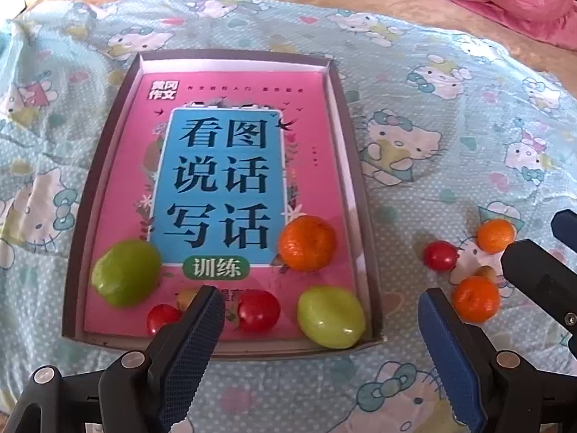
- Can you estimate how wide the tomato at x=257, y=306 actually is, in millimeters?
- 28 mm, roughly.
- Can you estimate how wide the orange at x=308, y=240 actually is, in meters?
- Maybe 0.041 m.
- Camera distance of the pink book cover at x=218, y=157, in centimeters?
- Its depth is about 28.9 cm.
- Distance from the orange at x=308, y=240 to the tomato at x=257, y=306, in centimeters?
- Roughly 5.8 cm in a straight line.
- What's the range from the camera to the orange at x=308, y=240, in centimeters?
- 23.2 cm.
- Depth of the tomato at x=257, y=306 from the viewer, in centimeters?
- 20.5 cm, roughly.
